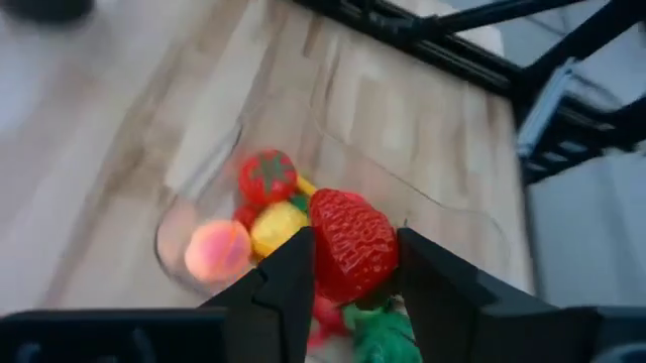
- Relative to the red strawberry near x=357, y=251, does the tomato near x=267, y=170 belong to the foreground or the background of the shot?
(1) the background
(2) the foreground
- (1) the background
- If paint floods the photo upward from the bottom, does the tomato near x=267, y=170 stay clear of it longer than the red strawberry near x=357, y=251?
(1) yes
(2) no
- (1) yes
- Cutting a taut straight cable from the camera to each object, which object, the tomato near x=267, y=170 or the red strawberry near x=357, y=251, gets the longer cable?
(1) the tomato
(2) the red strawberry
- (1) the tomato
